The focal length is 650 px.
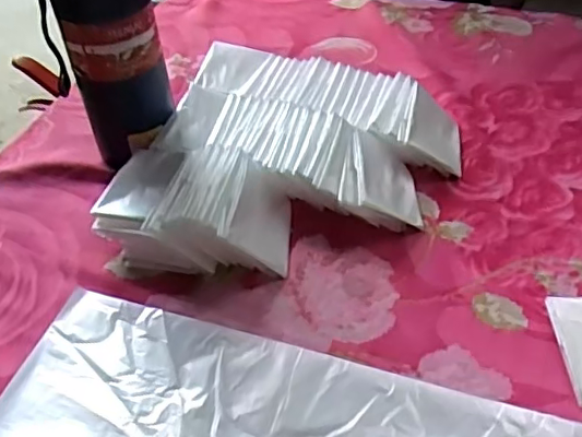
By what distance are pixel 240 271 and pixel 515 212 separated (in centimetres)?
23.5

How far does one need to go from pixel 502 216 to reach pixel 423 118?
4.67 inches

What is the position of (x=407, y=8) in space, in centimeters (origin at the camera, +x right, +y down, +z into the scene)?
(14.4, -25.9, 79.2)

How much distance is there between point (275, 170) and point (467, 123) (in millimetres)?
213

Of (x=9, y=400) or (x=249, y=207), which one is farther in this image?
(x=249, y=207)

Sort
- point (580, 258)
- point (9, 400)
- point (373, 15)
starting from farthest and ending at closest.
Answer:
point (373, 15), point (580, 258), point (9, 400)

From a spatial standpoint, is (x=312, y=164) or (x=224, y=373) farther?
(x=312, y=164)

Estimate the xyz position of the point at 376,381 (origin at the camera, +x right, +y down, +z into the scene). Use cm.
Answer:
(5.7, 10.9, 42.9)

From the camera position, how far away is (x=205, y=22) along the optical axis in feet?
2.587

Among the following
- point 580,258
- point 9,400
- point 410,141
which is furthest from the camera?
point 410,141

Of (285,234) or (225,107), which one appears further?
(225,107)

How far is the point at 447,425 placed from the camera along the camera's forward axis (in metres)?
0.404

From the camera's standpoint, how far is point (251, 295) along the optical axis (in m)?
0.492

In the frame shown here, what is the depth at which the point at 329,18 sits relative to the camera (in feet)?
2.551

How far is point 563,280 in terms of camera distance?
1.600 ft

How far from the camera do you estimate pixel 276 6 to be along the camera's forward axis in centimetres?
81.4

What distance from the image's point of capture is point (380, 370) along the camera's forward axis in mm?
435

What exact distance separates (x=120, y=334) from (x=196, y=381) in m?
0.071

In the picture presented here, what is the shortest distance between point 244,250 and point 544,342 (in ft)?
0.741

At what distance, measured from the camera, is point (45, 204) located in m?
0.578

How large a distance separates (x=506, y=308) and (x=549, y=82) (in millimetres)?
306

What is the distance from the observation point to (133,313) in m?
0.478

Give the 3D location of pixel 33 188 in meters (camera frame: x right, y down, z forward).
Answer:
(-0.231, -0.027, 0.592)
